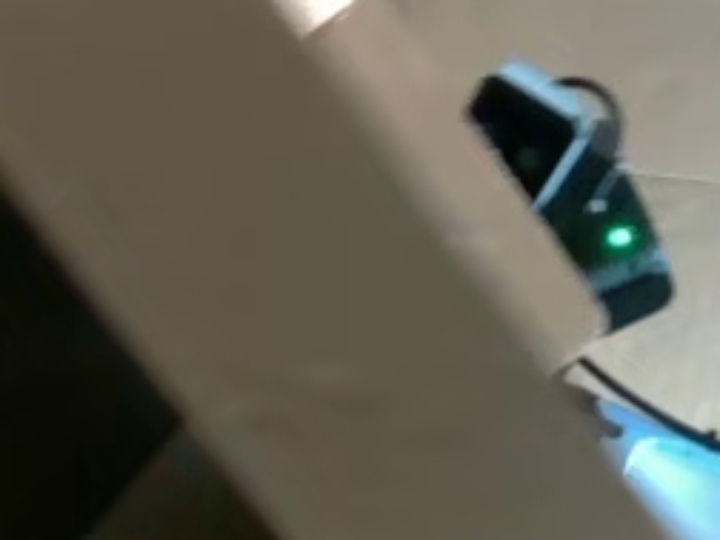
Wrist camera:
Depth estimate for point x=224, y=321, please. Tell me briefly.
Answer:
The depth is 10.9 centimetres.
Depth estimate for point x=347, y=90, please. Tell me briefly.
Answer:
The depth is 10.4 centimetres.
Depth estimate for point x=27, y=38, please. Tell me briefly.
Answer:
The depth is 10.4 centimetres.
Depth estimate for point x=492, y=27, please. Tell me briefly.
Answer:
The depth is 91.0 centimetres.
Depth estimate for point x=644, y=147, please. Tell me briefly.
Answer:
The depth is 92.2 centimetres.
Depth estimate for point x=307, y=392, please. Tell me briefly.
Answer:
The depth is 11.0 centimetres.
